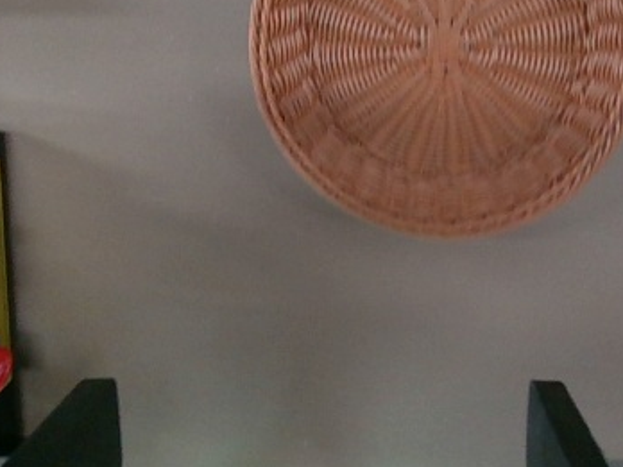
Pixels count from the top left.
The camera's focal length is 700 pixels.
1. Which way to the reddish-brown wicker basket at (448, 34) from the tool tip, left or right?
right
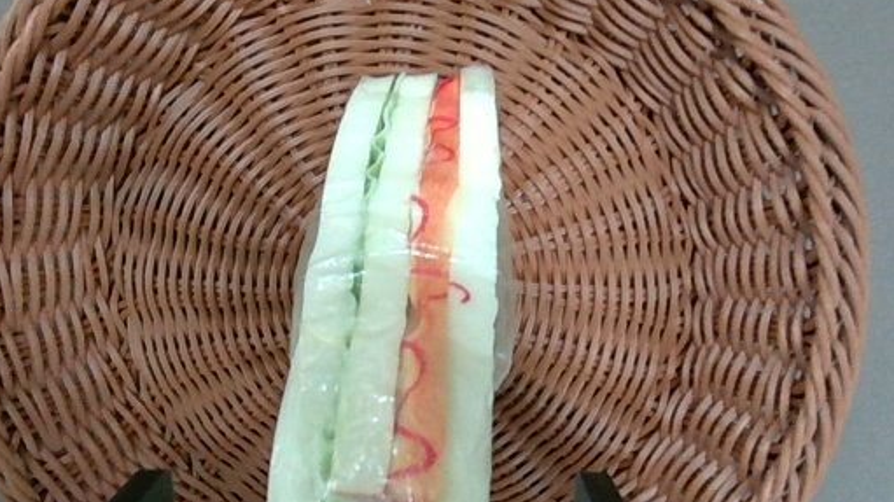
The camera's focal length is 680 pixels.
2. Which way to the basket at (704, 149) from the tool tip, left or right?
right
